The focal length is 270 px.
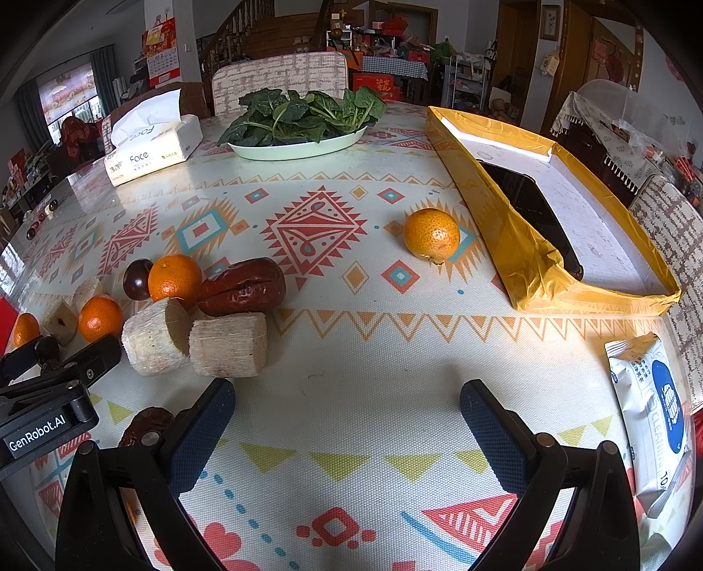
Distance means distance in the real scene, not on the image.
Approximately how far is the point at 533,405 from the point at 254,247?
0.191m

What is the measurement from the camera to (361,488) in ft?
0.296

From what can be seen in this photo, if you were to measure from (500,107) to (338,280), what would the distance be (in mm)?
3581

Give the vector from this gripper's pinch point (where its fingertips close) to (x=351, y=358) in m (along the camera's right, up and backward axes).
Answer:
(0.001, 0.010, 0.004)

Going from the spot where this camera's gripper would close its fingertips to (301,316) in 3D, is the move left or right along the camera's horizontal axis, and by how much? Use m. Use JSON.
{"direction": "left", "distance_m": 0.025}

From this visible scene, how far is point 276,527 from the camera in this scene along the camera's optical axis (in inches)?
3.09

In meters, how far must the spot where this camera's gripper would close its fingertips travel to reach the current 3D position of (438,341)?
0.048

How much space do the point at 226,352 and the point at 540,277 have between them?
15.2 cm

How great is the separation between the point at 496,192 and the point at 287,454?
18.3 cm

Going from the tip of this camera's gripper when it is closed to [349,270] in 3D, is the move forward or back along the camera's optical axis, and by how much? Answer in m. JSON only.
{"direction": "forward", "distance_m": 0.029}

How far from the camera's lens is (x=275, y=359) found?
0.409ft

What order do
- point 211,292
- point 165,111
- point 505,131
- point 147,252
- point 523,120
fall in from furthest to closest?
point 523,120 → point 505,131 → point 165,111 → point 147,252 → point 211,292

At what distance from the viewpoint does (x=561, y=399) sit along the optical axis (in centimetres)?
10.6

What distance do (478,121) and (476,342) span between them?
0.344 metres

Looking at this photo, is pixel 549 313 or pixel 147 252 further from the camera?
pixel 147 252

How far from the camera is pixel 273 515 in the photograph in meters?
0.081

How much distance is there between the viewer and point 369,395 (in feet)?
0.376

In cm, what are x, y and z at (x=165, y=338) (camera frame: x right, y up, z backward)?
(-7.7, -1.5, -9.6)

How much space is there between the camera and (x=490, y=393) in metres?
0.090

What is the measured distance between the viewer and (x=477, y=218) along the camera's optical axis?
181 mm

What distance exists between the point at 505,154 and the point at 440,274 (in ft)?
0.952

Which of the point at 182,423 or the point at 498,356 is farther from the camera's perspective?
the point at 498,356

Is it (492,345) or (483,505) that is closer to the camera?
(483,505)

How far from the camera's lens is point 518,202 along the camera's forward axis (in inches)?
7.44

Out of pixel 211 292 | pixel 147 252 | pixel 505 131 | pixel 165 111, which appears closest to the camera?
pixel 211 292

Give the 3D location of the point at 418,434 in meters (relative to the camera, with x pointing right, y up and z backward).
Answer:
(0.030, -0.056, -0.103)

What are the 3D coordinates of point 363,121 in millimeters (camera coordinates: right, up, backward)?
(18, 198, -246)
